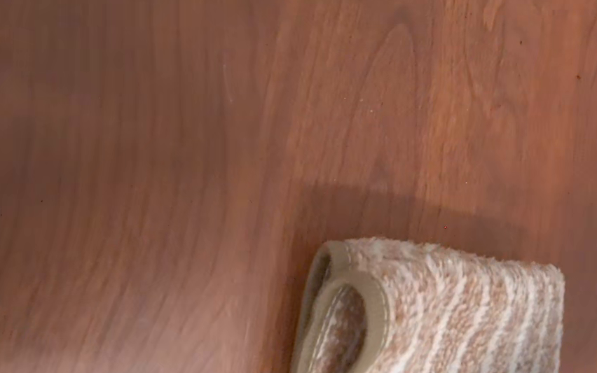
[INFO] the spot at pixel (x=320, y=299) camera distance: 6.1 in
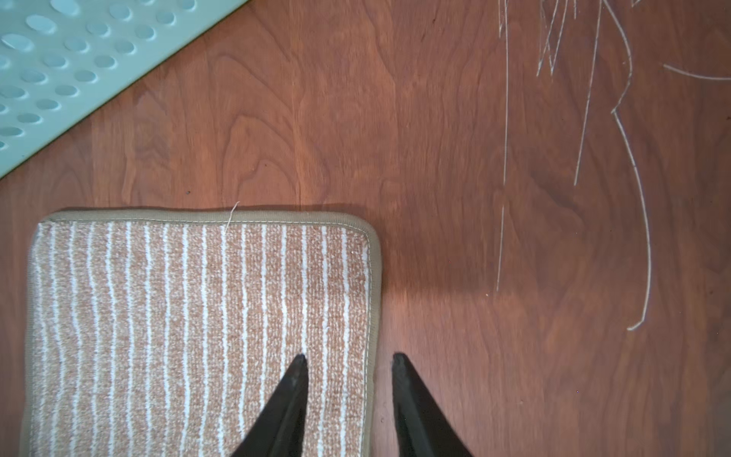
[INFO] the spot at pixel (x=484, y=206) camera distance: 6.1 in
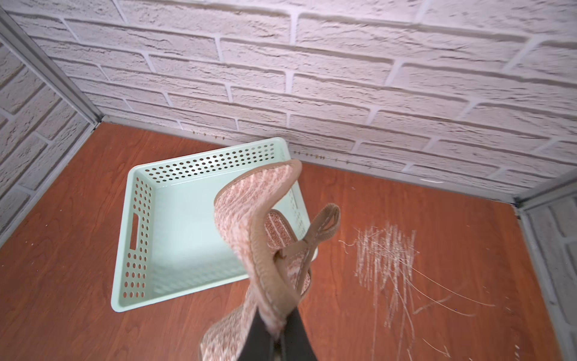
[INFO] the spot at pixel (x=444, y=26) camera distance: 10.2 in
